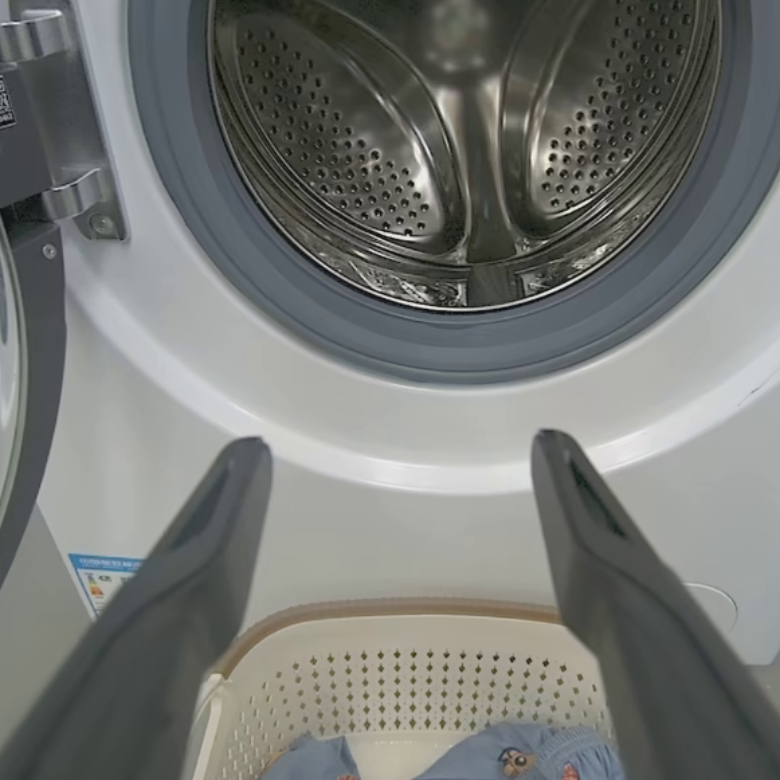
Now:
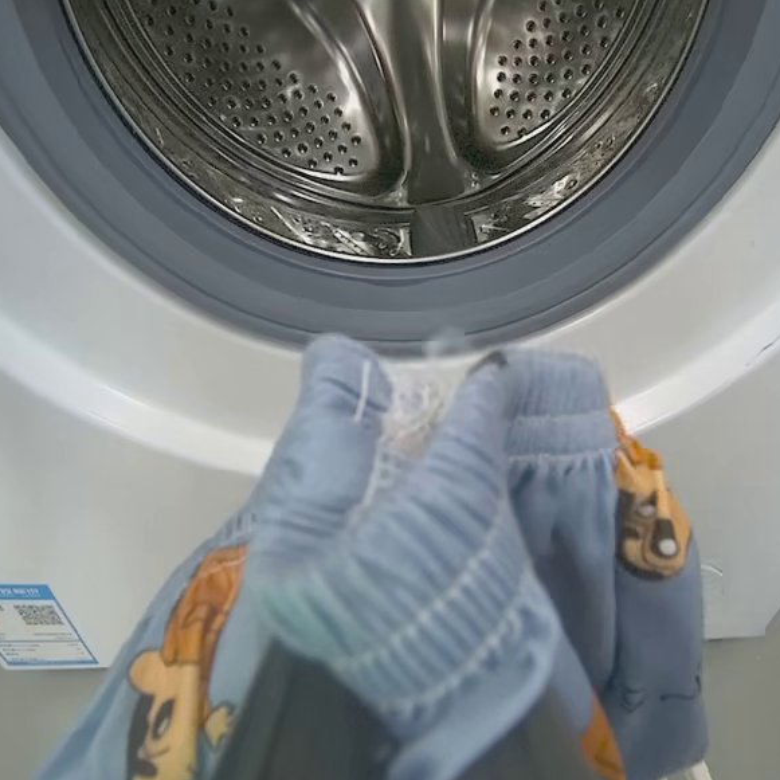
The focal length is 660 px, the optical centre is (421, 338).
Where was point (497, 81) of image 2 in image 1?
[549, 161]
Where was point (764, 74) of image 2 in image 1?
[742, 175]
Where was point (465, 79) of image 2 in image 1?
[521, 159]
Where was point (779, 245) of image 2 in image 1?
[764, 308]
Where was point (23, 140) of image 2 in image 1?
[187, 208]
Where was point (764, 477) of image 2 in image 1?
[764, 510]
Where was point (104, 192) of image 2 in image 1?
[238, 247]
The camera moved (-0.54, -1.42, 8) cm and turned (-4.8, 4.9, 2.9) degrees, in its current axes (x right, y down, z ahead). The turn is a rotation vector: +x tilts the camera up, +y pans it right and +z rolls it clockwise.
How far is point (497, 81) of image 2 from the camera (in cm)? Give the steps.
Same point in image 1: (549, 161)
Lens distortion: small
With the camera's turn undone = (549, 161) rotated by (4.8, -4.9, -2.9) degrees = (483, 98)
Disparity in y = 98 - 81 = 17 px
Pixels from centre = 98 - 338 = -240 px
Depth = (focal length · move down - pixels from centre · move ahead) / disparity = (660 · (-1.42) - (-240) · 8) / 17 = (-937.2 - (-1920)) / 17 = 982.8 / 17 = 57.8 cm
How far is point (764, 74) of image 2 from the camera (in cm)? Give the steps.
Same point in image 1: (742, 175)
Lens distortion: small
With the camera's turn undone = (742, 175) rotated by (4.8, -4.9, -2.9) degrees = (672, 108)
Disparity in x = 672 - 764 = -92 px
Pixels from centre = 672 - 421 = 251 px
Depth = (focal length · move right - pixels from centre · move ahead) / disparity = (660 · (-0.54) - 251 · 8) / (-92) = (-356.4 - 2008) / (-92) = -2364.4 / (-92) = 25.7 cm
